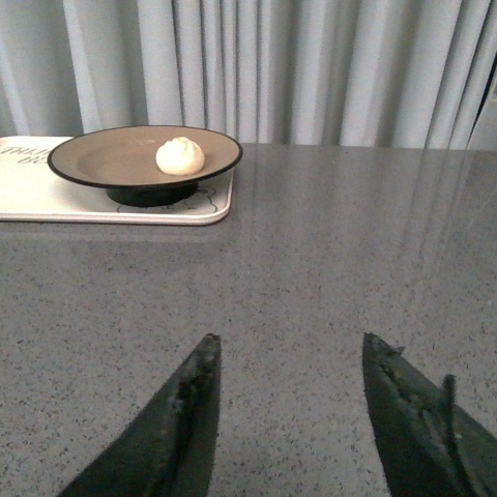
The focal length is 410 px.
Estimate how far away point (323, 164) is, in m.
0.631
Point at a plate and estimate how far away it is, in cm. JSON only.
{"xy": [110, 159], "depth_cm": 52.4}
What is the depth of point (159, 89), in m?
0.661
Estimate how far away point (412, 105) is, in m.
0.670
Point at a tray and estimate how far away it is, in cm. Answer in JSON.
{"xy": [2, 181], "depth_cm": 52.6}
